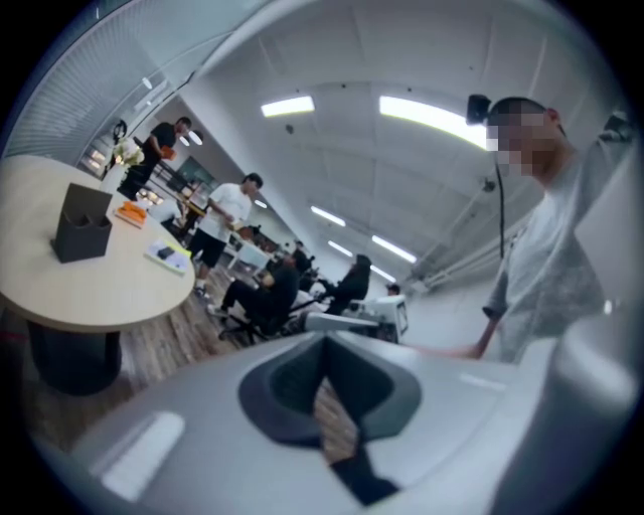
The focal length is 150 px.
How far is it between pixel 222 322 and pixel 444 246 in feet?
15.135

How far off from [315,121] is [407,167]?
2.142 metres

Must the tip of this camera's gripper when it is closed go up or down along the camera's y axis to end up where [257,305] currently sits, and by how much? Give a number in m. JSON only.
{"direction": "down", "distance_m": 0.406}

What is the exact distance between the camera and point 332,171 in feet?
12.181

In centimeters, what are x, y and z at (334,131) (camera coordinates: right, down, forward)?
(22.0, -266.0, 263.7)

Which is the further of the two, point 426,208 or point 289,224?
point 289,224

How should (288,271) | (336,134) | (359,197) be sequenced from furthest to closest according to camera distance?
(359,197) > (336,134) > (288,271)

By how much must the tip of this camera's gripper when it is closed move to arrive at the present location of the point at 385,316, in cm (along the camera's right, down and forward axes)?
(8.3, 3.4, 9.7)

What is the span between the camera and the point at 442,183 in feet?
7.332

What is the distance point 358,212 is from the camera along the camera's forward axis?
14.988 ft

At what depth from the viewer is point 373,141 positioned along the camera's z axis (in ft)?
7.894

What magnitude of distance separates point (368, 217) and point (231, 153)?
4.064 metres

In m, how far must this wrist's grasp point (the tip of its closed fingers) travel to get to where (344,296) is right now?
1.351

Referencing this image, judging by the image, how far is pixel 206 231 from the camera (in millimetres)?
1490

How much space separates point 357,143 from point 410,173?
121.4 centimetres

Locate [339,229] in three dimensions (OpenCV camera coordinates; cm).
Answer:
(62.1, -111.8, 597.6)

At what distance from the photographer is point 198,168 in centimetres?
330.3

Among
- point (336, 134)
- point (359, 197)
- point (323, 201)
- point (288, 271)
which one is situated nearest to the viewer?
point (288, 271)

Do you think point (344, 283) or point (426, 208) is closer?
point (344, 283)

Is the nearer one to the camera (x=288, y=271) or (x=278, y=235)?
(x=288, y=271)

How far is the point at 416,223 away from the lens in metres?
3.468

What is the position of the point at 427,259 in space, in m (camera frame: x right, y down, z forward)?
(3.036, 0.038, 3.974)

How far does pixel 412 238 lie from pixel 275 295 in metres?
4.105

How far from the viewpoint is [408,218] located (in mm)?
3520

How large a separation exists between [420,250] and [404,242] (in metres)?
0.552

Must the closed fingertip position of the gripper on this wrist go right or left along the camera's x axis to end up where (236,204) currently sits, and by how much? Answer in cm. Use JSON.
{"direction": "left", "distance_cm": 102.9}

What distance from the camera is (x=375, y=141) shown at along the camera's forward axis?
2380 millimetres
